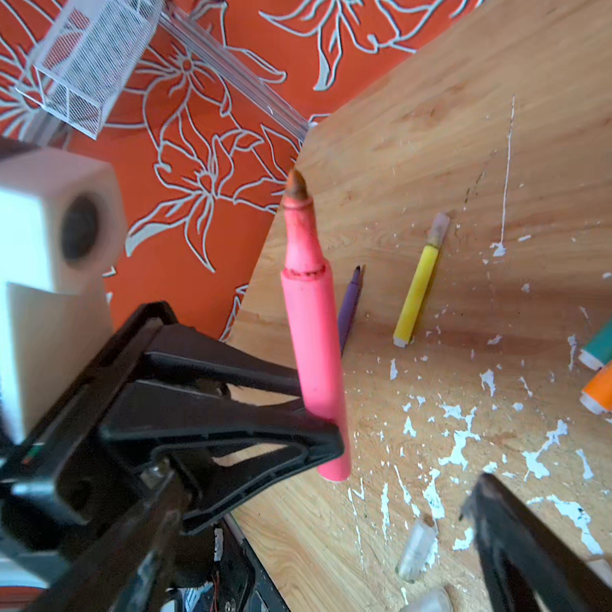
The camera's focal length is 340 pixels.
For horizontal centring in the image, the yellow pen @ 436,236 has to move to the left.
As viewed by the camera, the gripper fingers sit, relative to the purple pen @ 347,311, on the left.
